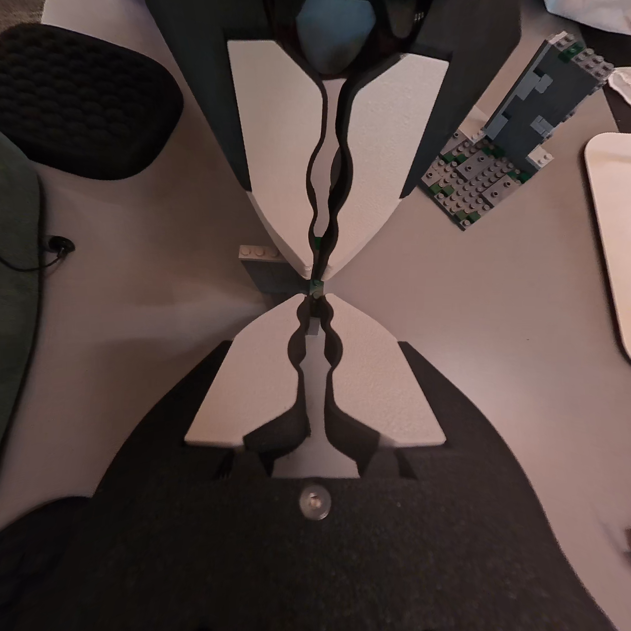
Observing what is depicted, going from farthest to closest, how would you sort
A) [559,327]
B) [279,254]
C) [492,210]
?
1. [492,210]
2. [559,327]
3. [279,254]

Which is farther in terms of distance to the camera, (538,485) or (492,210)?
(492,210)

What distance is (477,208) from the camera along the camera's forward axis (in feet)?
0.75

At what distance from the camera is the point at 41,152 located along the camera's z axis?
0.726ft

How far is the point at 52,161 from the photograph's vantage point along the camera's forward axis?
225 mm

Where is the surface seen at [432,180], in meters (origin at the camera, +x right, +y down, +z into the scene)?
(0.102, -0.118, 0.231)

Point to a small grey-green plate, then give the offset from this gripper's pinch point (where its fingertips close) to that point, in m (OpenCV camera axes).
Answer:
(315,288), offset (0.000, -0.006, 0.001)

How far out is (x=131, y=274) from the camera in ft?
0.70

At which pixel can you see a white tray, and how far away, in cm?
[611,239], 22.5 cm

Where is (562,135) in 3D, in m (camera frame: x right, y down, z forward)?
(0.236, -0.172, 0.253)

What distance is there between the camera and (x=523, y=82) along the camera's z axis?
200 mm

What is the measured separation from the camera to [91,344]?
0.20 meters

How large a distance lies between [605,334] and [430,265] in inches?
5.81

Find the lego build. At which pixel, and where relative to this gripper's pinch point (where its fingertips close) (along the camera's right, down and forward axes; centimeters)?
(512, 136), offset (16.9, -14.5, 8.3)

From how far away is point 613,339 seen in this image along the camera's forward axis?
8.29 inches

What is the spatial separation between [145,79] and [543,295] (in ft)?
1.27

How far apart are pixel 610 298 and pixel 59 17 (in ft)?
1.91

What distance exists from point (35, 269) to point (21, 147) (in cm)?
12.1

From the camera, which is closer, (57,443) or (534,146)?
(57,443)

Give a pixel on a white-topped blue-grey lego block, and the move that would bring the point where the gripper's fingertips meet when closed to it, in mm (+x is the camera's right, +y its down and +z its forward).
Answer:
(263, 269), offset (-32, -20, 19)

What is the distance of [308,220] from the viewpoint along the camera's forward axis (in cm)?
10.8
